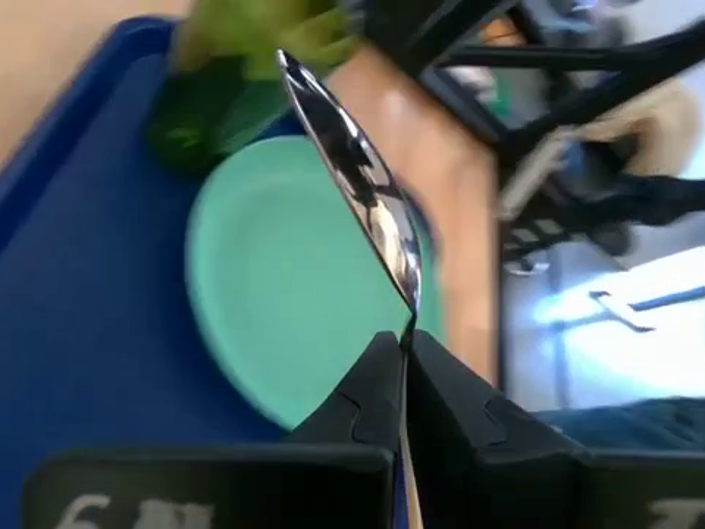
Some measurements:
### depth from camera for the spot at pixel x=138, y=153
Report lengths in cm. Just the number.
34.5

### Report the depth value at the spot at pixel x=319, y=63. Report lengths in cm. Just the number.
26.4

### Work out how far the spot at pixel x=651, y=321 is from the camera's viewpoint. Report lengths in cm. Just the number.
263.1

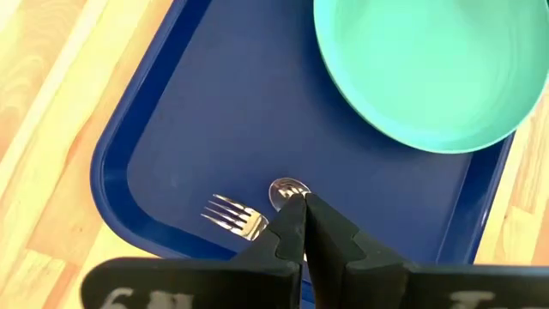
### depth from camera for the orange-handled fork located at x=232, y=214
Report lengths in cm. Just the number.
25.1

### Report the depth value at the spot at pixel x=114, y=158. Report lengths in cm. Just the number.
22.2

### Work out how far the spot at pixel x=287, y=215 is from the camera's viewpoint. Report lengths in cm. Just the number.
8.4

